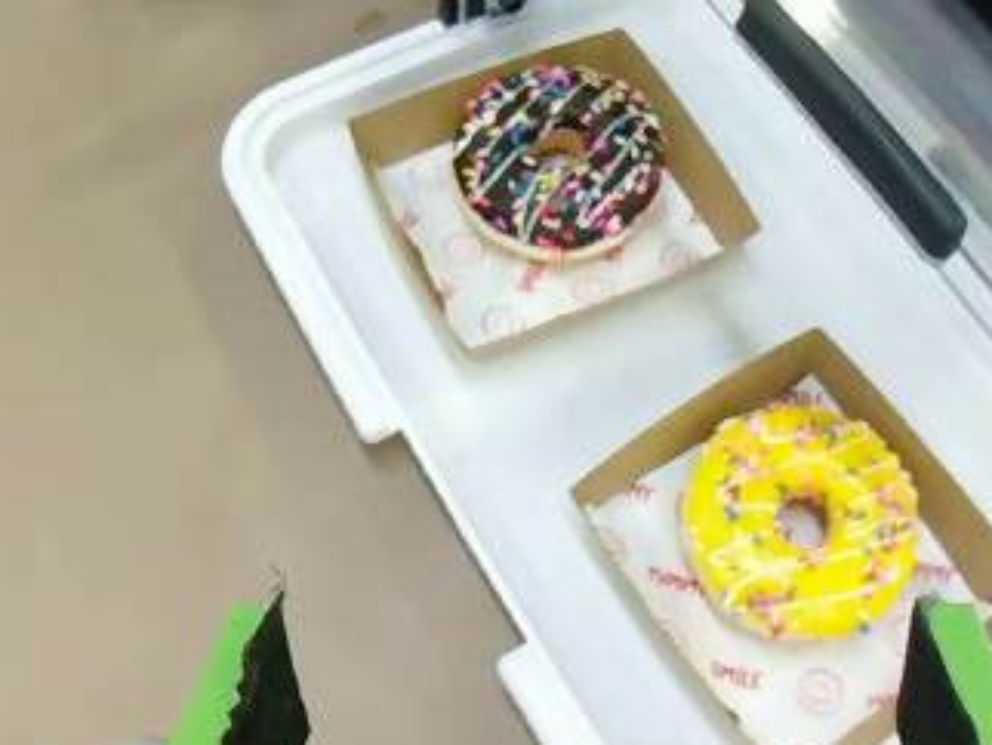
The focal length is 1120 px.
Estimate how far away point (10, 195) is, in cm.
49.4
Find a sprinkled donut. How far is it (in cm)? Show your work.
Position in the image: (559, 149)
Edge pixels: (454, 163), (663, 163)
Apparent span = 663 − 454 = 209 px
Real span ≈ 9.0 cm
Depth = focal length × real span / apparent span = 1120 × 9.0 / 209 = 48.2 cm
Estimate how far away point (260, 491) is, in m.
0.44
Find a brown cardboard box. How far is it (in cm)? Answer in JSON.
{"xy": [811, 355], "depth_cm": 45.4}
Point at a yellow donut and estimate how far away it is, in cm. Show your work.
Position in the image: (777, 457)
Edge pixels: (685, 523), (916, 523)
Apparent span = 916 − 685 = 231 px
Real span ≈ 8.9 cm
Depth = focal length × real span / apparent span = 1120 × 8.9 / 231 = 43.2 cm
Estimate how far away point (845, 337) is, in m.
0.48
